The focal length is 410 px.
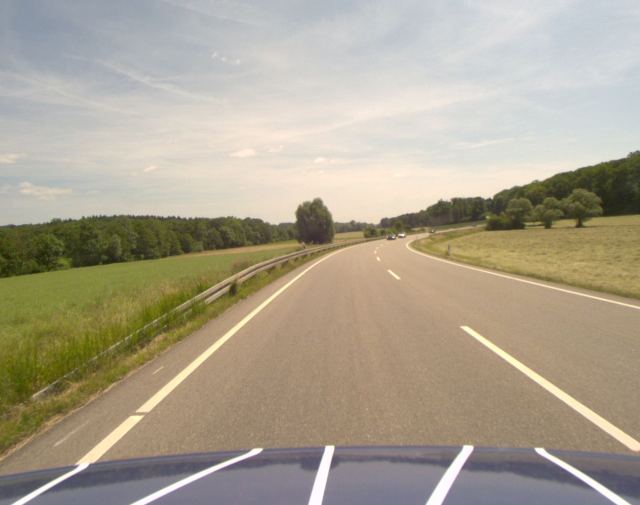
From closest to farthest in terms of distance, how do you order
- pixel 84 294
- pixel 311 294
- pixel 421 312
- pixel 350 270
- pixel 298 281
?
pixel 421 312 → pixel 311 294 → pixel 298 281 → pixel 350 270 → pixel 84 294

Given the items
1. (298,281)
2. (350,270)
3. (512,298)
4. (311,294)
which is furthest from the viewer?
(350,270)

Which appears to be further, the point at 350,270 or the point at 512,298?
the point at 350,270

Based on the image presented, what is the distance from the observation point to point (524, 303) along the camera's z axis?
9736 mm

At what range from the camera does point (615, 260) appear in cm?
2796

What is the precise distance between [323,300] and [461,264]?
46.1ft

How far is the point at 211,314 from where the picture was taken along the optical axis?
29.6 ft

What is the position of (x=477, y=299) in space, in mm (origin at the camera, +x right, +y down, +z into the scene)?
(4087, 1196, 10514)

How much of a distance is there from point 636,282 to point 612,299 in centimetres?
1092

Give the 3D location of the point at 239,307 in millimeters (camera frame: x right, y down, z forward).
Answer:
(-1981, 1362, 10247)

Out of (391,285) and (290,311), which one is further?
(391,285)

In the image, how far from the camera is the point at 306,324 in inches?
314

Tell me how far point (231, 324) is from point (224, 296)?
214 centimetres

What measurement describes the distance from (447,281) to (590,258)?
71.7ft

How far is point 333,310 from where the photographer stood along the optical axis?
9.37m

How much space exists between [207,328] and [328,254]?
2762 centimetres

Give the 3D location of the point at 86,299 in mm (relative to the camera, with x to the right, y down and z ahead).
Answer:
(-11569, 2287, 20745)

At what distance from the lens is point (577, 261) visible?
95.6 ft

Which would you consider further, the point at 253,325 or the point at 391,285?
the point at 391,285

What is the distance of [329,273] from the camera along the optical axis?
734 inches

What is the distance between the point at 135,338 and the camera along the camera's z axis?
19.5ft

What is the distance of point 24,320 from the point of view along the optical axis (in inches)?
565

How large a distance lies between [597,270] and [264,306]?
72.9 ft
